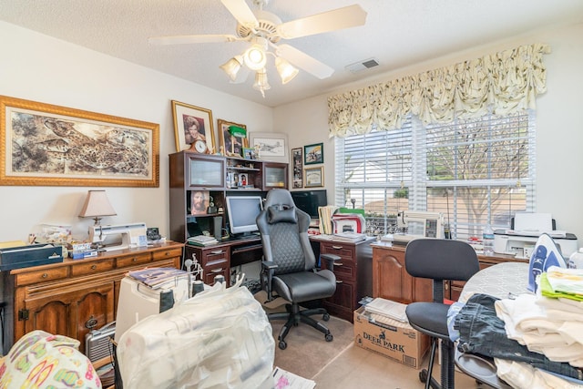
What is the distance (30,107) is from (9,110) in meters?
0.13

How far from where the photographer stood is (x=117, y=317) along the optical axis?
51.2 inches

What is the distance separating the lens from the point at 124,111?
276cm

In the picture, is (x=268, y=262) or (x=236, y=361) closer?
(x=236, y=361)

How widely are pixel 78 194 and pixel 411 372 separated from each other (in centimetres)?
310

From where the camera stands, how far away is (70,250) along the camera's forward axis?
7.04 feet

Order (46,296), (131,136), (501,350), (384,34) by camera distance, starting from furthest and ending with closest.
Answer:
(131,136) > (384,34) > (46,296) > (501,350)

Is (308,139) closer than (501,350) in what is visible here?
No

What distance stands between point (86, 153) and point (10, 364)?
2.00 m

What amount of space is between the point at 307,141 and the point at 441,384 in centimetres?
298

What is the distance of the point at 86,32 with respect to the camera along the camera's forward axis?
88.1 inches

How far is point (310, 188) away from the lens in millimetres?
3818

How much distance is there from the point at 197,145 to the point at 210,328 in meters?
2.52

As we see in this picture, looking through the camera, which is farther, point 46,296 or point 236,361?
point 46,296

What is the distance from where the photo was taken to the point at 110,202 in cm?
266

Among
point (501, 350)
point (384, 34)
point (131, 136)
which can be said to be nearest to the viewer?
point (501, 350)

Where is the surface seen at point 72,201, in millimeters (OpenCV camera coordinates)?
(-1925, 64, 2436)

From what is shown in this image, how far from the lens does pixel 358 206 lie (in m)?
3.46

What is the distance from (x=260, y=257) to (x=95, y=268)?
1.81 meters

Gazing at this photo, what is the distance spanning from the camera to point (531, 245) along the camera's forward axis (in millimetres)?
2064

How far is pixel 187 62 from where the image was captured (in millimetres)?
2764

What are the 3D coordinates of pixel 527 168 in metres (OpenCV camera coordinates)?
(2.04, -0.22, 2.40)

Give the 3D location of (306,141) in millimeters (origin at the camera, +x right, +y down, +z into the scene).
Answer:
(209, -736, 3861)
